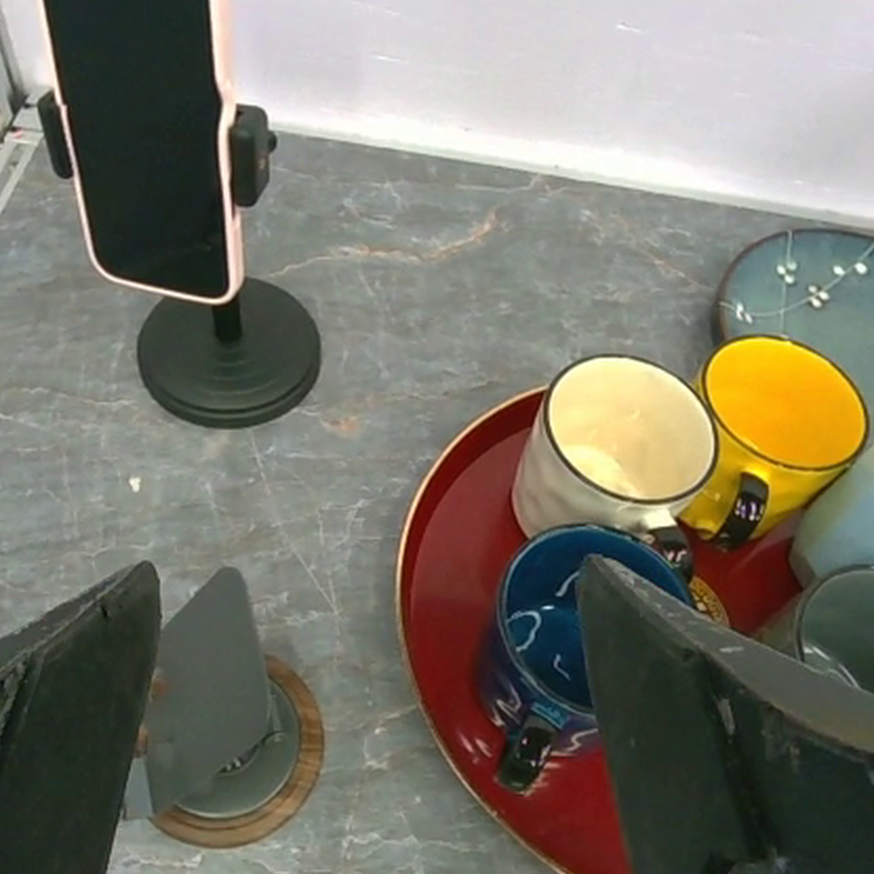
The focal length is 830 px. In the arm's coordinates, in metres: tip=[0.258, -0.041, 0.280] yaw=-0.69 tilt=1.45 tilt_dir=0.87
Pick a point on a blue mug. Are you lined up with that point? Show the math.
Blue mug: pixel (527, 702)
Going straight down, the gripper lands at: (319, 842)
Offset right in the picture ≈ 0.084 m
Offset up in the picture ≈ 0.044 m
Picture right, in the arm's axes = (cos(yaw), sin(yaw)) = (cos(-0.69), sin(-0.69)) = (0.771, -0.637)
Picture up, in the arm's axes = (-sin(yaw), cos(yaw)) = (0.637, 0.771)
Move = offset right * picture right + offset up * picture up = 0.084 * (0.771, -0.637) + 0.044 * (0.637, 0.771) = (0.093, -0.020) m
Goal = tip + move = (0.258, -0.041) + (0.093, -0.020) = (0.351, -0.061) m
Length of the move = sqrt(0.093^2 + (-0.020)^2) = 0.095 m
Lined up (within 0.02 m)? 0.095 >= 0.02, so no
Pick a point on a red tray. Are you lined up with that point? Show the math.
Red tray: pixel (462, 533)
Going straight down, the gripper lands at: (319, 842)
Offset right in the picture ≈ 0.075 m
Offset up in the picture ≈ 0.160 m
Picture right, in the arm's axes = (cos(yaw), sin(yaw)) = (cos(-0.69), sin(-0.69)) = (0.771, -0.637)
Picture up, in the arm's axes = (-sin(yaw), cos(yaw)) = (0.637, 0.771)
Move = offset right * picture right + offset up * picture up = 0.075 * (0.771, -0.637) + 0.160 * (0.637, 0.771) = (0.160, 0.076) m
Goal = tip + move = (0.258, -0.041) + (0.160, 0.076) = (0.418, 0.035) m
Length of the move = sqrt(0.160^2 + 0.076^2) = 0.177 m
Lined up (within 0.02 m)? 0.177 >= 0.02, so no
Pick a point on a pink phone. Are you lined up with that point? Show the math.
Pink phone: pixel (140, 38)
Going straight down, the gripper lands at: (319, 842)
Offset right in the picture ≈ -0.083 m
Offset up in the picture ≈ 0.243 m
Picture right, in the arm's axes = (cos(yaw), sin(yaw)) = (cos(-0.69), sin(-0.69)) = (0.771, -0.637)
Picture up, in the arm's axes = (-sin(yaw), cos(yaw)) = (0.637, 0.771)
Move = offset right * picture right + offset up * picture up = -0.083 * (0.771, -0.637) + 0.243 * (0.637, 0.771) = (0.091, 0.240) m
Goal = tip + move = (0.258, -0.041) + (0.091, 0.240) = (0.349, 0.199) m
Length of the move = sqrt(0.091^2 + 0.240^2) = 0.257 m
Lined up (within 0.02 m)? 0.257 >= 0.02, so no
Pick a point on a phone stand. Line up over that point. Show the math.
Phone stand: pixel (236, 365)
Going straight down, the gripper lands at: (319, 842)
Offset right in the picture ≈ -0.057 m
Offset up in the picture ≈ 0.259 m
Picture right, in the arm's axes = (cos(yaw), sin(yaw)) = (cos(-0.69), sin(-0.69)) = (0.771, -0.637)
Picture up, in the arm's axes = (-sin(yaw), cos(yaw)) = (0.637, 0.771)
Move = offset right * picture right + offset up * picture up = -0.057 * (0.771, -0.637) + 0.259 * (0.637, 0.771) = (0.121, 0.236) m
Goal = tip + move = (0.258, -0.041) + (0.121, 0.236) = (0.379, 0.195) m
Length of the move = sqrt(0.121^2 + 0.236^2) = 0.265 m
Lined up before the move (within 0.02 m)? 0.265 >= 0.02, so no
